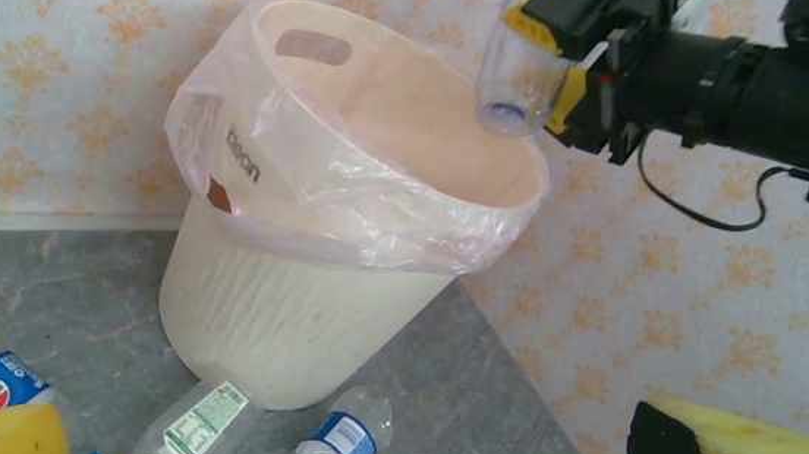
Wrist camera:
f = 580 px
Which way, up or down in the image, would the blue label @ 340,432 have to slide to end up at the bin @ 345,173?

Up.

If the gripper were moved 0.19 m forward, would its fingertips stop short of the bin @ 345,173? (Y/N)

Y.

